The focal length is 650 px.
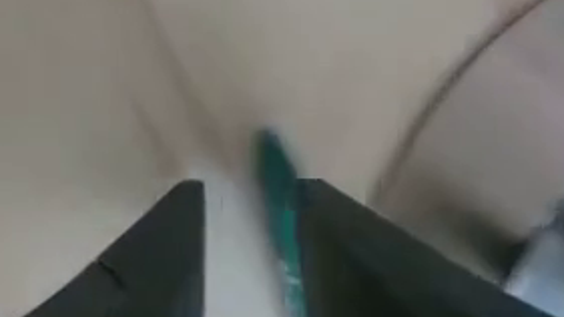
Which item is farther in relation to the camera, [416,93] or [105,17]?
[416,93]

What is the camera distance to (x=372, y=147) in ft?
0.444

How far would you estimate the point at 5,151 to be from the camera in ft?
0.321

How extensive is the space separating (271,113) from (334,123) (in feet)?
0.047

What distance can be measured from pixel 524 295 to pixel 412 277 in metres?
0.058

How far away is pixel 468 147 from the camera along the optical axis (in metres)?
0.126

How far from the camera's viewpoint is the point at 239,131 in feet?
0.387

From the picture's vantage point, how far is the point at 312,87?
4.78 inches

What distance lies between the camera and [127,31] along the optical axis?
0.324 ft

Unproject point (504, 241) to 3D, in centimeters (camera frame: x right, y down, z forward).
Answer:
(3.8, 1.4, 12.1)

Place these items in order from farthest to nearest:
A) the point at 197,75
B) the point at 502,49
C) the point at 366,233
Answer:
the point at 502,49, the point at 197,75, the point at 366,233

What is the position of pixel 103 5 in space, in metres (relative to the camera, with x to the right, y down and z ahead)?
(-0.027, -0.023, 0.095)

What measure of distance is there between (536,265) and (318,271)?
4.8 cm

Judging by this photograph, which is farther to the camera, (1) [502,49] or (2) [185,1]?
(1) [502,49]

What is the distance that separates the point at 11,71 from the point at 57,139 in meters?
0.014

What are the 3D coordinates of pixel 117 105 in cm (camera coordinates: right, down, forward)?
(-2.7, -0.9, 10.4)

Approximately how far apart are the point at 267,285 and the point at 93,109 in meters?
0.057

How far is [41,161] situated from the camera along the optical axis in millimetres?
101

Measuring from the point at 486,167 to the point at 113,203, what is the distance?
0.066 metres

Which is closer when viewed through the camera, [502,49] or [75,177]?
[75,177]

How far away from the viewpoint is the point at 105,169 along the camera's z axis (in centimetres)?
10.8

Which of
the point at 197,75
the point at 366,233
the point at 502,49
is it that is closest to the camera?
the point at 366,233

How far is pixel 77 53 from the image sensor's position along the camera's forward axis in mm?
96
